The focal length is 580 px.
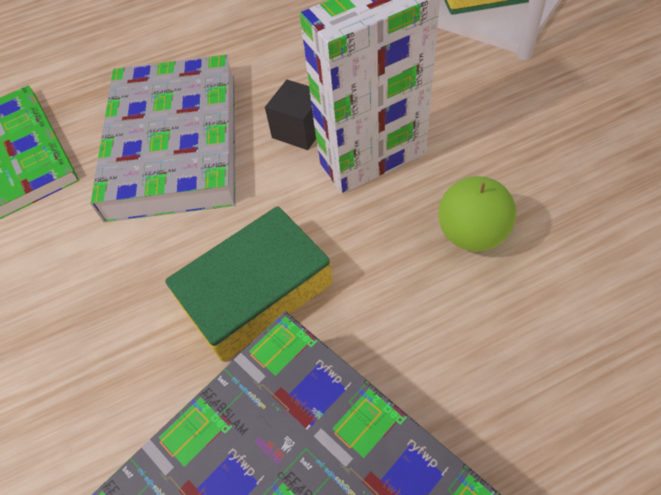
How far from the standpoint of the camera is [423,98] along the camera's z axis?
1.566ft

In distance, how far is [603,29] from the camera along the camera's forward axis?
24.26 inches

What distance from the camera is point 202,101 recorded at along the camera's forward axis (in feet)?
1.834

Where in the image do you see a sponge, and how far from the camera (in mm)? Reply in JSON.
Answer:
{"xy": [250, 281], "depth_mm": 435}

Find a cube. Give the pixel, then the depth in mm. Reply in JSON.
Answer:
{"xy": [292, 115], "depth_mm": 522}

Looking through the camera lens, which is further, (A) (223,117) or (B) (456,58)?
(B) (456,58)

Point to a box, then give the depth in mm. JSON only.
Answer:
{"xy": [369, 83], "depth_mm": 432}

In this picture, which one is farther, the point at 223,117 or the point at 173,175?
the point at 223,117

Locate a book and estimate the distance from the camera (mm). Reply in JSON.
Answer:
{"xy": [167, 140], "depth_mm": 534}

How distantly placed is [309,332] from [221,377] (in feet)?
0.207

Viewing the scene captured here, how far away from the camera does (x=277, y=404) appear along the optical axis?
356 millimetres

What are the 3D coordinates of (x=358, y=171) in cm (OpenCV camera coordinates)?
(2.4, -6.7, 50.6)

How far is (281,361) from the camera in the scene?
14.62 inches

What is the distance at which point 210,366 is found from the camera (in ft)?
1.441

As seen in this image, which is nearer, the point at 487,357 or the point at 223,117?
the point at 487,357

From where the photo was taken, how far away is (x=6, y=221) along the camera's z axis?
1.750 feet

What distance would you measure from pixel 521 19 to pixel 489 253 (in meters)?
0.299

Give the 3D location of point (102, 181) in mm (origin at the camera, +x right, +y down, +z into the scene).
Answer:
(-203, -58, 512)

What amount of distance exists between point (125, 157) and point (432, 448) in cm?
37.1

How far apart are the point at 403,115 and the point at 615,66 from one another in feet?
0.857

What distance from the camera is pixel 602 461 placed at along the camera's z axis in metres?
0.381
